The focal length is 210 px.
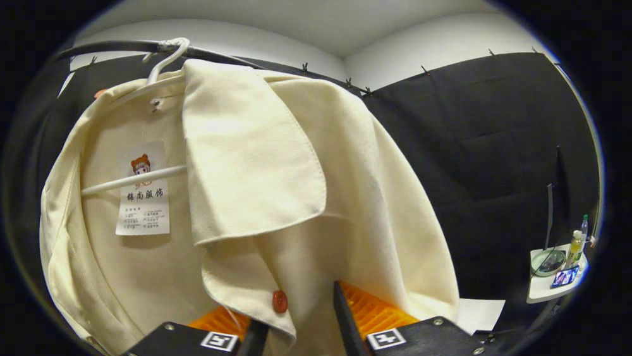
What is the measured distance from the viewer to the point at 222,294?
8.1 centimetres

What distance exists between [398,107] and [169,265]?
1.49 meters

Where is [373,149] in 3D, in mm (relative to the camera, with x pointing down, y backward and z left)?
(-20, -122, -36)

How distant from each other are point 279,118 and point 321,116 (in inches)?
1.16

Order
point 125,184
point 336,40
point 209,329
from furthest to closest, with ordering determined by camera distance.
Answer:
point 336,40 → point 125,184 → point 209,329

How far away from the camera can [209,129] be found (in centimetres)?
10.9

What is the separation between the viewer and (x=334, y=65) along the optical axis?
1.98 m

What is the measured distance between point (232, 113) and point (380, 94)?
152.6 centimetres

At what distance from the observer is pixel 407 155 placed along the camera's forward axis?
118.0 centimetres

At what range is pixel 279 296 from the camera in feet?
0.34

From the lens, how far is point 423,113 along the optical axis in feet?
3.70

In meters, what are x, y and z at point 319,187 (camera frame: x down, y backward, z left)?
(0.006, -0.107, -0.002)

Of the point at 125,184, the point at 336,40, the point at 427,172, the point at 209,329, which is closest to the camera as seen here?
the point at 209,329

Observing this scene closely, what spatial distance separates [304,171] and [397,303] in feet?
0.35

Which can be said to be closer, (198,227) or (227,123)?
(198,227)

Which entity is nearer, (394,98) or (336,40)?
(394,98)

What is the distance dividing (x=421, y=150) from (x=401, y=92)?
51.5 centimetres

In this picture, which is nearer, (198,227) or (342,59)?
(198,227)

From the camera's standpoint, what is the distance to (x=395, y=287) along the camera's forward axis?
101 millimetres

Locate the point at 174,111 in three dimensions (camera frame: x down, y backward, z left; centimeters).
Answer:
(-7.7, -15.2, 13.4)

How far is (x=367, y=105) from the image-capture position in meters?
1.43

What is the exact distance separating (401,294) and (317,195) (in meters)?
0.09

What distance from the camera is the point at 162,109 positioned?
0.15 meters
